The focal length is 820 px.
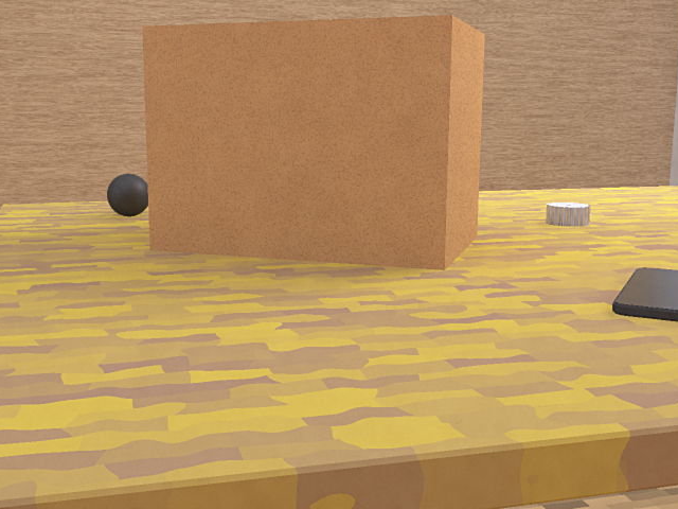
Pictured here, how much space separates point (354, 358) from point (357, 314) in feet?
0.34

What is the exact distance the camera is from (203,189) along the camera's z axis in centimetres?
79.4

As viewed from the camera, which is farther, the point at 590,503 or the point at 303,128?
the point at 590,503

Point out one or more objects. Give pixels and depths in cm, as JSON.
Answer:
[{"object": "ball", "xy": [128, 194], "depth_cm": 104.1}, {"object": "gear", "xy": [568, 214], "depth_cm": 100.6}, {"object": "phone", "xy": [676, 296], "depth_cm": 60.5}]

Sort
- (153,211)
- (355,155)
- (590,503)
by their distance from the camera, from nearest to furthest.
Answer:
(355,155), (153,211), (590,503)

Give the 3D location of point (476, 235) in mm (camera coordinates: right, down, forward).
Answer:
(152, -21, 916)

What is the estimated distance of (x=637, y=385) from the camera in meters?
0.44

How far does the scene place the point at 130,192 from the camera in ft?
3.42

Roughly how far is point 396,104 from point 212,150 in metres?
0.19

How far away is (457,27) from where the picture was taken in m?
0.72

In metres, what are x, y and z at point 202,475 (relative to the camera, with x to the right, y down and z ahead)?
(-0.054, 0.088, 0.323)

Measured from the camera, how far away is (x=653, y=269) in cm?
70.3

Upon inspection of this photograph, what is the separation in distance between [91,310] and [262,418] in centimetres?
24.6

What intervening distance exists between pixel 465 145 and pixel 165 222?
0.31m

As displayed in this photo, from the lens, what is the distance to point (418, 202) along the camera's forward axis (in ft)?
2.40

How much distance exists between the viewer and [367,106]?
732 millimetres

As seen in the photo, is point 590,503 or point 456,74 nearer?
point 456,74

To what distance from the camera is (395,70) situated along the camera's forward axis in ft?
2.36
